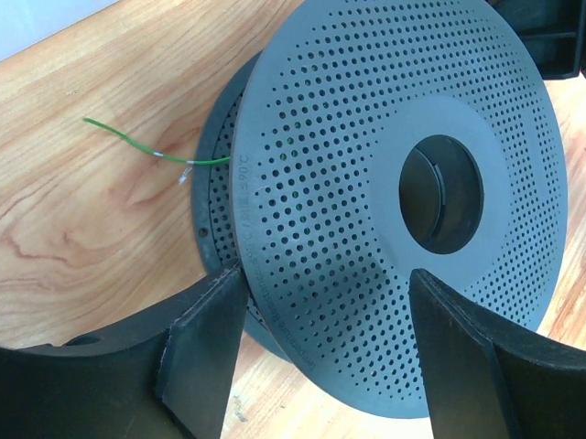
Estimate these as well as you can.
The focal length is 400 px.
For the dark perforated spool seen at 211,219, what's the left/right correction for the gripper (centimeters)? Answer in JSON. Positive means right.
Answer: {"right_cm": -5.6}
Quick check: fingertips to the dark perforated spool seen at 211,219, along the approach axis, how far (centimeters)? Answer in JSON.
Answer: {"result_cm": 3.9}
